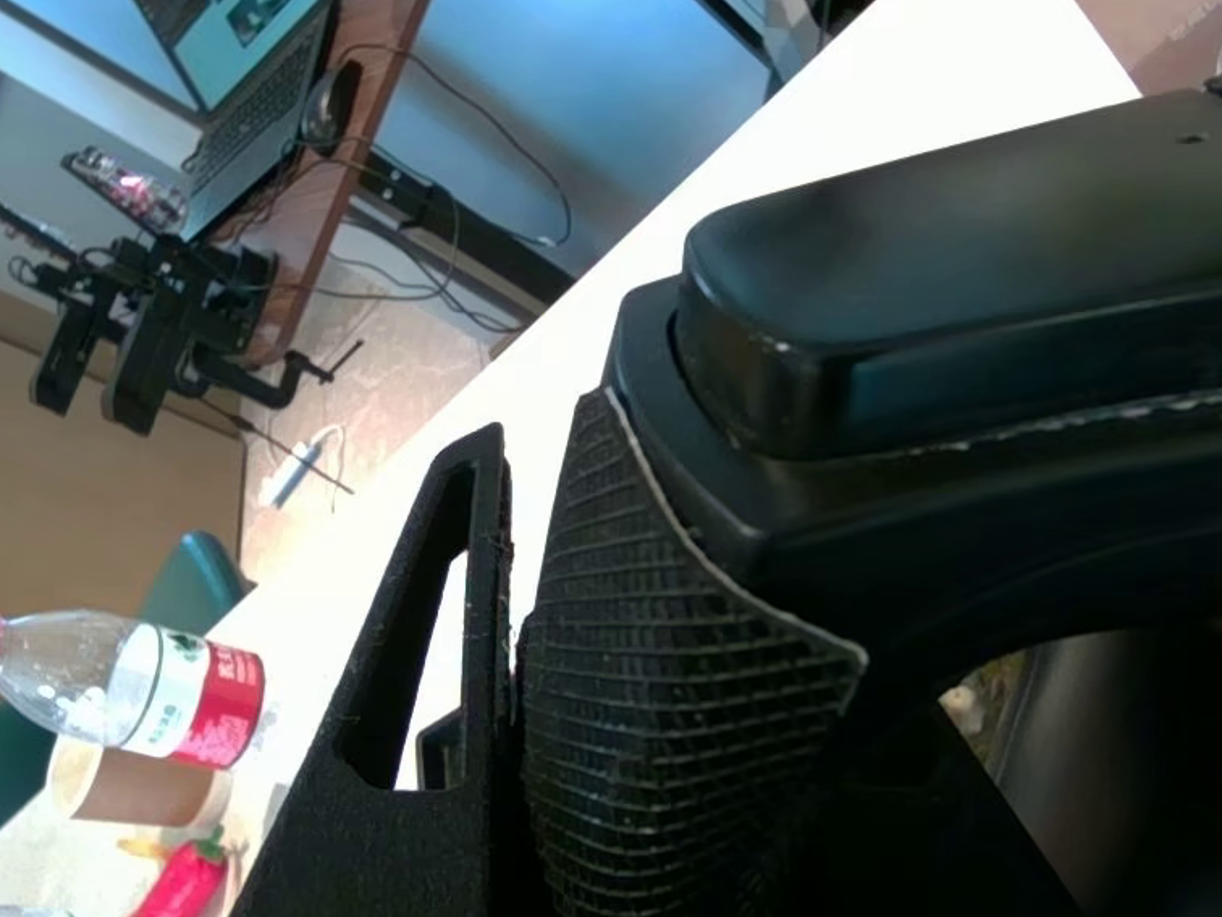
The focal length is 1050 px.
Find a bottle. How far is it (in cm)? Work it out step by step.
Location: (109, 678)
Endpoints: (86, 739), (117, 617)
Span in the image = sqrt((117 - 86)^2 + (739 - 617)^2) = 126 px
True span: about 6.1 cm
Distance from the camera = focal length * true span / span in the image = 1050 * 6.1 / 126 = 50.8 cm
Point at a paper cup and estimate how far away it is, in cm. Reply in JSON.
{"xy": [109, 786], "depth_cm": 62.1}
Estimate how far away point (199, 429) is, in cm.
307.6
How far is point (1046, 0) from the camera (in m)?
0.365
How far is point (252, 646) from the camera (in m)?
0.727
